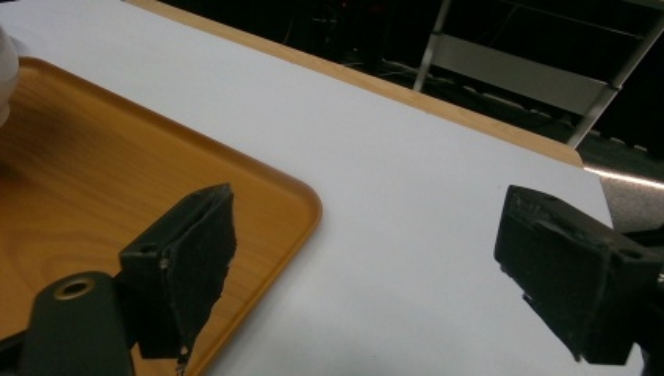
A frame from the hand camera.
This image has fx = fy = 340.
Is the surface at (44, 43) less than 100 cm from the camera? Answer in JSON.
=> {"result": true}
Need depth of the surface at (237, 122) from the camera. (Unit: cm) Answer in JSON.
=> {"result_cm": 34.4}
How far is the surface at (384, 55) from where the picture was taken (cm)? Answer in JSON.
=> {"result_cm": 176.1}
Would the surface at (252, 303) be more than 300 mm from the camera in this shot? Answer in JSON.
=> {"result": false}
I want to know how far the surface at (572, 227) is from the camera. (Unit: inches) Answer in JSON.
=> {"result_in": 2.8}
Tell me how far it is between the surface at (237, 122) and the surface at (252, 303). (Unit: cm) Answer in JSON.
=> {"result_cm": 20.3}
